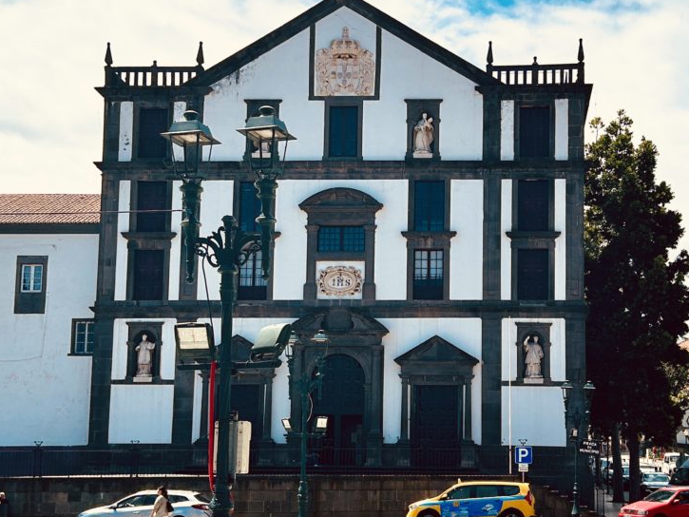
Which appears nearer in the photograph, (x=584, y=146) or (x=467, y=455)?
(x=467, y=455)

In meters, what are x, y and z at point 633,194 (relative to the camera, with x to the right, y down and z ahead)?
(12.69, -2.82, 54.03)

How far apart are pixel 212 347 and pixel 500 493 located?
2397 centimetres

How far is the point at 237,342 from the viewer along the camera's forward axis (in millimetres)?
47995

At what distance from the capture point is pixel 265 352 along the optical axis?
17.3m

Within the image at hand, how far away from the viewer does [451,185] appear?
159ft

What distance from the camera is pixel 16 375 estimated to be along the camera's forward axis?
50697 mm

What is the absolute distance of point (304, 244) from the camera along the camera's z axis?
48.7 meters

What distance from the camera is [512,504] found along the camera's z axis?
129 feet

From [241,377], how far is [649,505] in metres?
16.3

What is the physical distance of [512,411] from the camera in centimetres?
4684

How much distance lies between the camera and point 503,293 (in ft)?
157

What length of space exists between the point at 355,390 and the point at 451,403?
374 centimetres

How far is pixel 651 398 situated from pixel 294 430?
15.2 m

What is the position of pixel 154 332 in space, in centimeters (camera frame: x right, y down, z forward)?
(-746, 289, 4884)

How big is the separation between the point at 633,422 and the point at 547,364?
6724 mm

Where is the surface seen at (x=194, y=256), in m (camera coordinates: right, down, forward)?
(-2.24, -0.04, 18.55)

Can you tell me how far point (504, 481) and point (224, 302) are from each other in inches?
1187

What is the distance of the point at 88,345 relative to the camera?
50.6 meters
